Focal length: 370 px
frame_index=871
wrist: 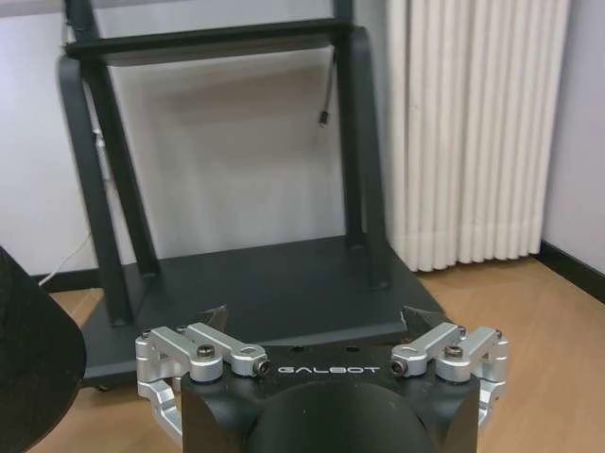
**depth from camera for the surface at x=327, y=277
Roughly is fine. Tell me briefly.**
Estimated at 828 mm.

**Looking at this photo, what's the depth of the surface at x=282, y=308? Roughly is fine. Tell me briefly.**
737 mm from the camera.

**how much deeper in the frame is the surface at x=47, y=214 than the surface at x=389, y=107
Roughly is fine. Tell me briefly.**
Roughly 176 mm farther from the camera.

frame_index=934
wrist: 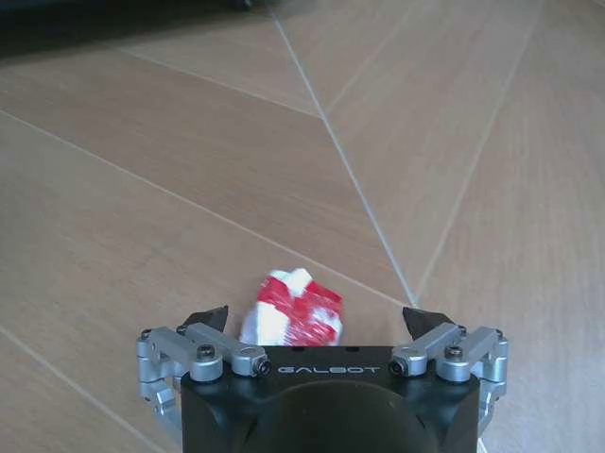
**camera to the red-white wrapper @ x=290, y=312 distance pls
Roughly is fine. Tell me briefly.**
About 209 mm from the camera.

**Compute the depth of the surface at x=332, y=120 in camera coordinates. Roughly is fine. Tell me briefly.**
348 mm or so.

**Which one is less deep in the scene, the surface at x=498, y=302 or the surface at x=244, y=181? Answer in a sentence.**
It's the surface at x=498, y=302.

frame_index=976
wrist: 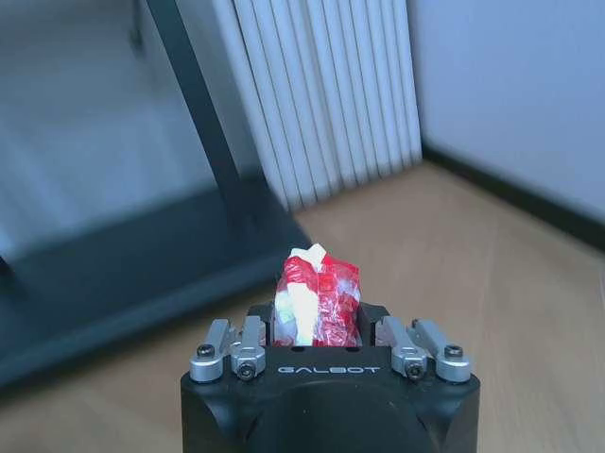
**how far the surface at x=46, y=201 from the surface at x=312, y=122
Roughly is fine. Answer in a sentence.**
It's about 633 mm.

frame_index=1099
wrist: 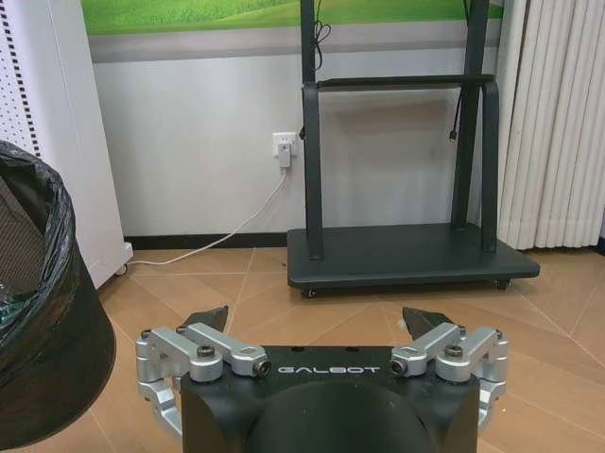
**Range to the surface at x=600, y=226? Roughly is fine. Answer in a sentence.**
The surface at x=600, y=226 sits about 1258 mm away.

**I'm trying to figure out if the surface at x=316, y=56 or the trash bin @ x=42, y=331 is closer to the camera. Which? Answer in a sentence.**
The trash bin @ x=42, y=331 sits closer.

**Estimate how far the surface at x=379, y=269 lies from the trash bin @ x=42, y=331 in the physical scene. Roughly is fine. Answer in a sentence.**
The distance is about 875 mm.

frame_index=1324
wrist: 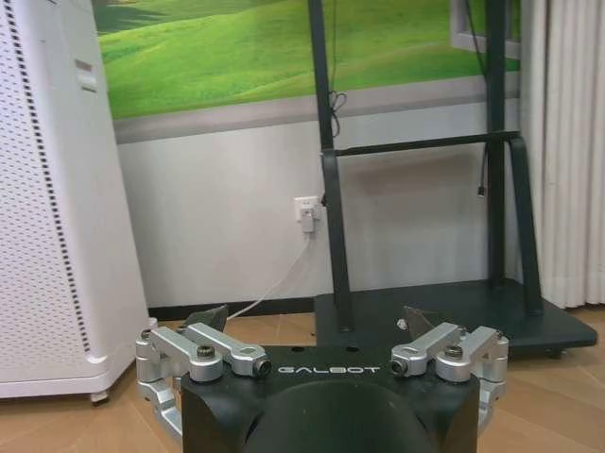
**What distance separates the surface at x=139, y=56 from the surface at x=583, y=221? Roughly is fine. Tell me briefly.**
Around 1538 mm.

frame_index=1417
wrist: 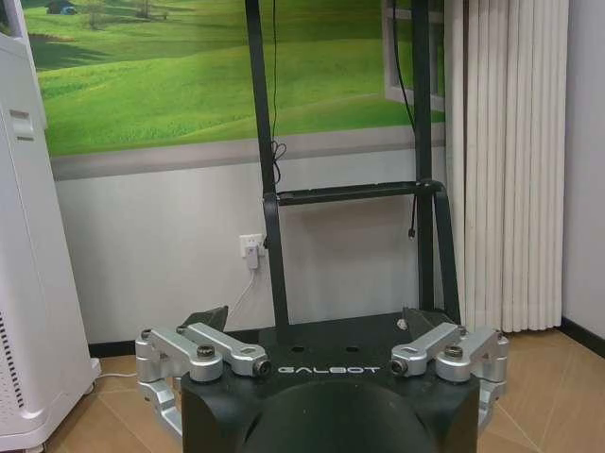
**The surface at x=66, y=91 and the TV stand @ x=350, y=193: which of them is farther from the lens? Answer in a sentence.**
The surface at x=66, y=91 is further.

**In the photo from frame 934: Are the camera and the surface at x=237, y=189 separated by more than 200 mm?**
Yes

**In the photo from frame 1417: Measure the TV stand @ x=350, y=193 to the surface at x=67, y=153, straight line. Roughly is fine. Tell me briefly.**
About 994 mm.

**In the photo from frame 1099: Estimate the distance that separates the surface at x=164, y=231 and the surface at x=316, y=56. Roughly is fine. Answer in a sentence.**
It's about 861 mm.

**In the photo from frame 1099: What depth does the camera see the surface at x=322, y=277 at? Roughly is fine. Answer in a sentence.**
The camera is 995 mm from the surface at x=322, y=277.

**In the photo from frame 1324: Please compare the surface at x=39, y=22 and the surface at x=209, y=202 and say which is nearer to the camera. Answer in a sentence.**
The surface at x=39, y=22 sits closer.

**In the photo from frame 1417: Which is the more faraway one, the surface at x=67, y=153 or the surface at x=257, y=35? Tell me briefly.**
Farther: the surface at x=67, y=153

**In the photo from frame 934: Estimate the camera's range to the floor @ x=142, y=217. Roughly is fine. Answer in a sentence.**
I'd say 286 mm.

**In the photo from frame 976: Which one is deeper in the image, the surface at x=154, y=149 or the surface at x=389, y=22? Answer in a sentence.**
The surface at x=154, y=149 is the more distant one.

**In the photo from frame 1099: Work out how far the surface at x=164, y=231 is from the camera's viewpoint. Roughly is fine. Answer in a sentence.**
The depth is 1458 mm.

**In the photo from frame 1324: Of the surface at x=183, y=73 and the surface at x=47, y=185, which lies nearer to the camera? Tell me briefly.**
Going with the surface at x=47, y=185.

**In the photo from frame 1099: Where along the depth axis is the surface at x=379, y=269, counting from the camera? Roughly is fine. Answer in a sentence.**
I'd estimate 1033 mm.

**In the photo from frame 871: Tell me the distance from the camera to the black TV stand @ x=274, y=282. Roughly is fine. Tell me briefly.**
Roughly 832 mm.

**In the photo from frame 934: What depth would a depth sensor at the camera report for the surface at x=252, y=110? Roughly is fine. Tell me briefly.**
359 mm, roughly.

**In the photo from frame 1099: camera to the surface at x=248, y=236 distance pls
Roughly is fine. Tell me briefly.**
Close to 1454 mm.

